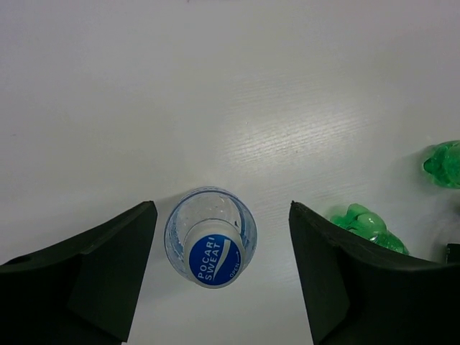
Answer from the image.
To get to the green bottle at pixel column 441, row 162, does the cap at pixel column 213, row 247 need to travel up or down in the frame?

Up.

Taking the cap at pixel column 213, row 247 as the fixed target, in which direction, right or left, must the green bottle at pixel column 441, row 162 travel within the frame?

Left.

Using the cap at pixel column 213, row 247 as the baseline, is the green bottle at pixel column 441, row 162 farther from the camera or closer to it?

Farther.

